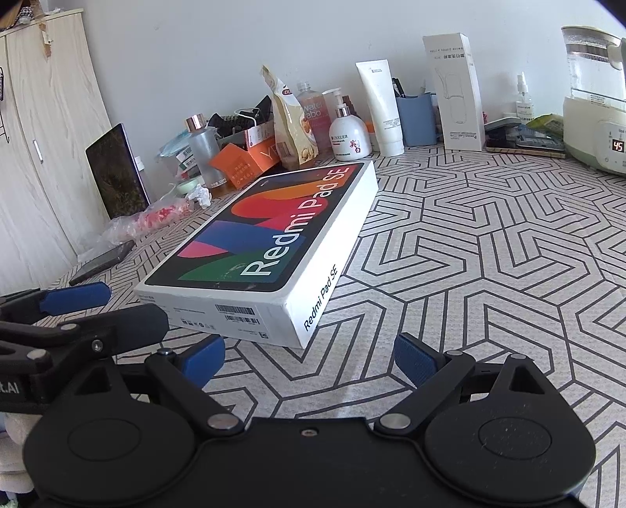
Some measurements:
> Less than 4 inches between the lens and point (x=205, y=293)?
No
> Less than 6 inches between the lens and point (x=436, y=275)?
No
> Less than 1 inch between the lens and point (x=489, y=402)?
No
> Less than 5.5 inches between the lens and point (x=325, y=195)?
No
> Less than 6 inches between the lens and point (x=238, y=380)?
No
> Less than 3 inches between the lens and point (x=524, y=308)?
No
